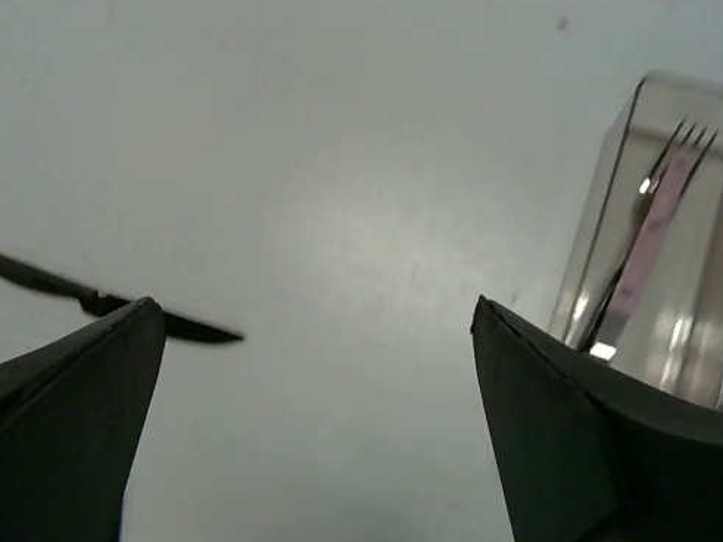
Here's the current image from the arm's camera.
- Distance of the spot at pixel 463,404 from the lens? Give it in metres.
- I'd estimate 0.354 metres.
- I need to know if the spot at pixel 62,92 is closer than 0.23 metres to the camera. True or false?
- false
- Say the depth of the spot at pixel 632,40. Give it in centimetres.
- Its depth is about 38.3 centimetres.
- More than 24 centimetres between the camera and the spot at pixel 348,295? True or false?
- true
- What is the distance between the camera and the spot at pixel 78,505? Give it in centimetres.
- It's roughly 10.2 centimetres from the lens.
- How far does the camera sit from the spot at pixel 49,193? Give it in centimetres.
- I'd estimate 41.3 centimetres.
